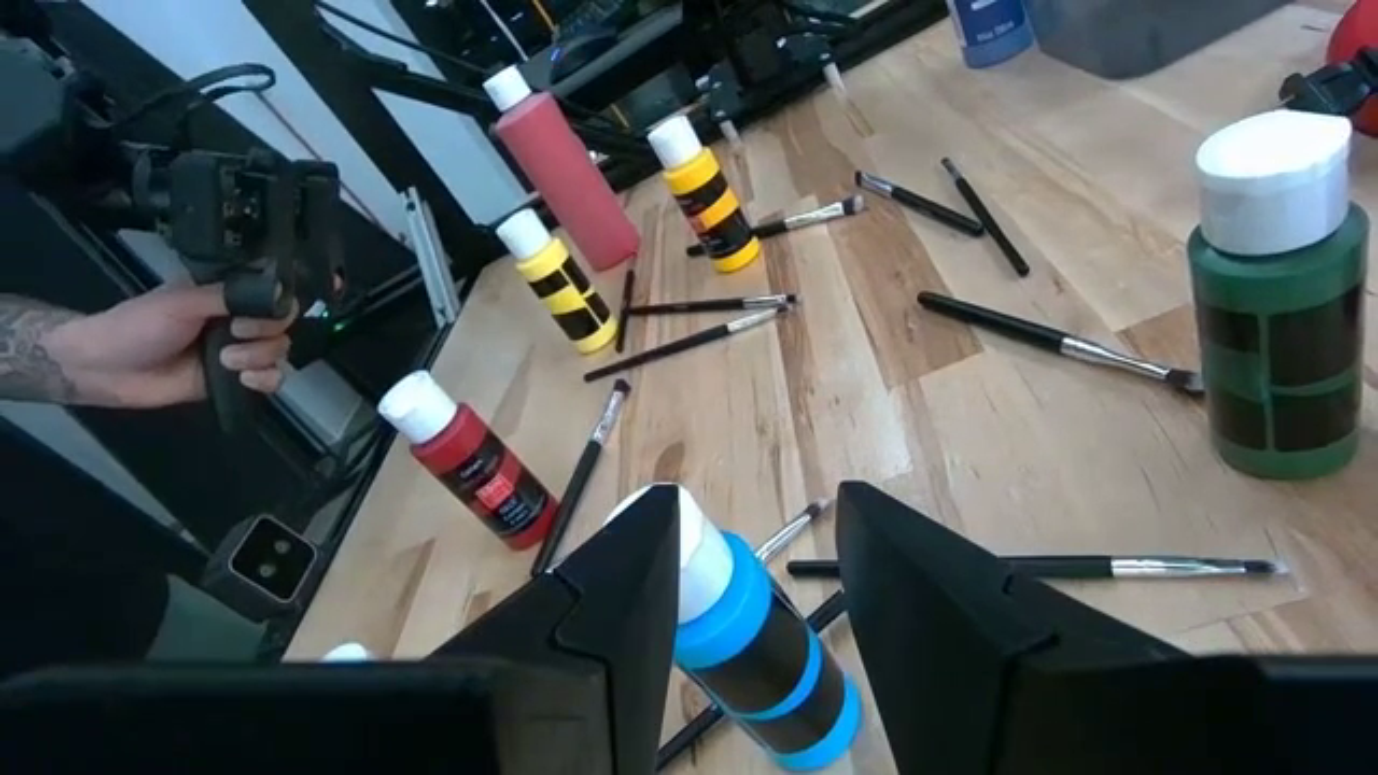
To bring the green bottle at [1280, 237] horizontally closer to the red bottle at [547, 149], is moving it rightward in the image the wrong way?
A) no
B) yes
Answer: B
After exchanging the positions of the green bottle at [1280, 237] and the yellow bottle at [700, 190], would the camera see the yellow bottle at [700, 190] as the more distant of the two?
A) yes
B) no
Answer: B
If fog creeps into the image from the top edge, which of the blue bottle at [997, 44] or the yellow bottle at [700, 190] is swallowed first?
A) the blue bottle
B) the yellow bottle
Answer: A
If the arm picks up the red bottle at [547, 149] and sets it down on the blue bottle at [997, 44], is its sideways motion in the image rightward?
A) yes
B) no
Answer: A
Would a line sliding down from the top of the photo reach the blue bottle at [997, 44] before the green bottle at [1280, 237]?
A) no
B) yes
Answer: B
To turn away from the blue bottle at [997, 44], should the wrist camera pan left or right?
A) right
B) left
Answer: B
